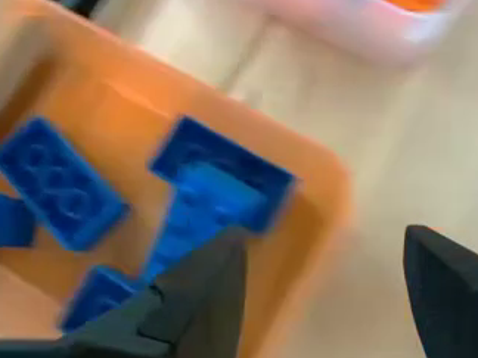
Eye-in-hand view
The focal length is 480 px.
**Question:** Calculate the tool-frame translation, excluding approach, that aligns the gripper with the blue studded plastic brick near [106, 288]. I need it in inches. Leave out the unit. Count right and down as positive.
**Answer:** [-3.6, 2.7]

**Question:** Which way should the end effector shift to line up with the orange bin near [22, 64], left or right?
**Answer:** left

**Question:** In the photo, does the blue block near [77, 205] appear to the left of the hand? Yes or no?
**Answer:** Yes.

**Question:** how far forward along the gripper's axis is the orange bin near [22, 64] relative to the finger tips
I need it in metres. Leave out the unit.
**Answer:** 0.150

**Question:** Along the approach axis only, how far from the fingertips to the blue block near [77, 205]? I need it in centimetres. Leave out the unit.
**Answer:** 10.7

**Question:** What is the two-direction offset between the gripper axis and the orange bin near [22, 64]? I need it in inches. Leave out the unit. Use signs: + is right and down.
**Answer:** [-5.8, -0.8]

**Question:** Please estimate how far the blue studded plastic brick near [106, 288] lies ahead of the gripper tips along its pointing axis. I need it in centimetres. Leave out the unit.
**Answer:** 8.5

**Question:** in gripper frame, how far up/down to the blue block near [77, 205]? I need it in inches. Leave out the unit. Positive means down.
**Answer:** 1.5

